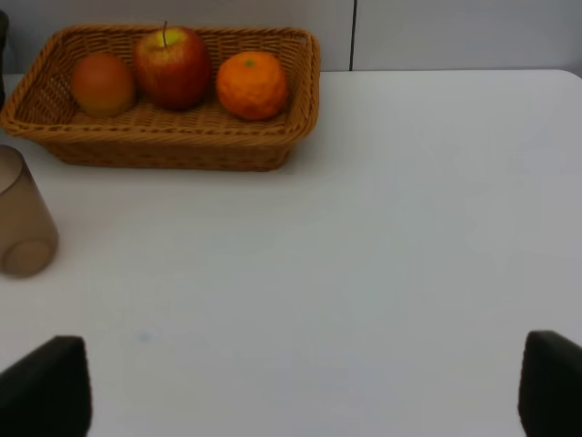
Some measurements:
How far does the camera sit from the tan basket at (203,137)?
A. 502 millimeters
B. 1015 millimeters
A
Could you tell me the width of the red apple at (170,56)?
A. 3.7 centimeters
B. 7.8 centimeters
B
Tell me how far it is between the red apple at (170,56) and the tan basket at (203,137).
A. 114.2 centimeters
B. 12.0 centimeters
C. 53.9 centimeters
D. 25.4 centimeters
B
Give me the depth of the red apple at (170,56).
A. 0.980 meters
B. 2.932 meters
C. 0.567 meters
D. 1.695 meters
C
